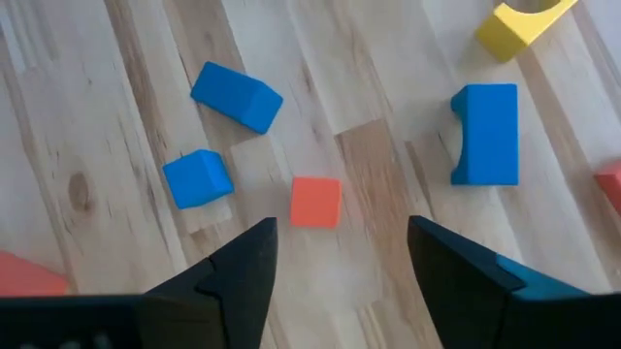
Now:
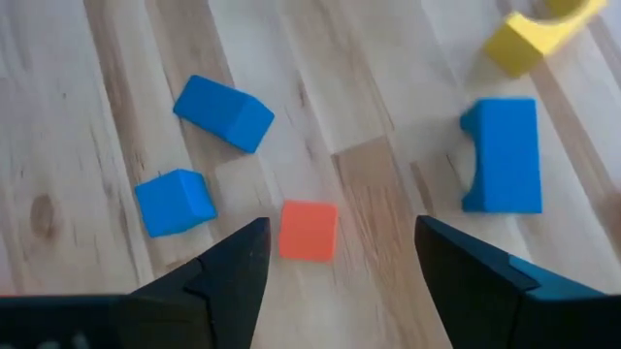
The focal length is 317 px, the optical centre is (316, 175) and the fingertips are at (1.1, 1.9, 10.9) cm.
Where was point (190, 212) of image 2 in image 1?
[211, 188]
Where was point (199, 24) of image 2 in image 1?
[211, 13]
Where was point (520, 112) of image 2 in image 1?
[502, 96]
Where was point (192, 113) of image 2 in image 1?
[209, 99]
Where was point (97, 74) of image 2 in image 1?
[118, 61]
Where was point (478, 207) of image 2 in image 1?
[464, 181]
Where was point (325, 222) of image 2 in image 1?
[329, 196]
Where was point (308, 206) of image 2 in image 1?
[314, 181]
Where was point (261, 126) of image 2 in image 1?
[271, 110]
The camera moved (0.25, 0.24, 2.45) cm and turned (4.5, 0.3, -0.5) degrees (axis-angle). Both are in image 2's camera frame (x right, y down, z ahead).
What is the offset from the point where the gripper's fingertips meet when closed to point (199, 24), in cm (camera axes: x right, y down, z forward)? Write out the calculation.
Same point in image 1: (211, 13)
Lens distortion: small
With the camera's turn undone = (211, 13) rotated by (-4.5, -0.3, 0.5) degrees = (214, 42)
Shift in y = 42 - 24 = 18 px
Pixels from centre = 42 - 175 = -133 px
Depth = (focal length * move down - pixels from centre * move ahead) / shift = (317 * 0.24 - (-133) * 2.45) / 18 = (76.08 - (-325.85)) / 18 = 401.93 / 18 = 22.3 cm
Right of the camera = (x - centre x) * depth / focal length = (199 - 316) * 22.3 / 317 = -8.2 cm
Down from the camera = (y - centre y) * depth / focal length = (24 - 175) * 22.3 / 317 = -10.6 cm
From the fingertips = (right, down, depth) - fingertips = (-8.2, -10.6, 22.3) - (1.1, 1.9, 10.9) = (-9.3, -12.5, 11.4) cm
If I closed now, would that point be between the fingertips? no
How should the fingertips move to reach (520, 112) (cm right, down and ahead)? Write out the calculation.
Same point in image 1: (502, 96)
Lens distortion: small
With the camera's turn undone = (502, 96) rotated by (-4.5, -0.3, 0.5) degrees = (497, 124)
Shift in x = 497 - 520 = -23 px
Pixels from centre = 497 - 316 = 181 px
Depth = (focal length * move right - pixels from centre * move ahead) / shift = (317 * 0.25 - 181 * 2.45) / (-23) = (79.25 - 443.45) / (-23) = -364.2 / (-23) = 15.8 cm
Right of the camera = (x - centre x) * depth / focal length = (520 - 316) * 15.8 / 317 = 10.2 cm
Down from the camera = (y - centre y) * depth / focal length = (112 - 175) * 15.8 / 317 = -3.1 cm
From the fingertips = (right, down, depth) - fingertips = (10.2, -3.1, 15.8) - (1.1, 1.9, 10.9) = (9.1, -5.0, 4.9) cm
If I closed now, would that point be between the fingertips? no
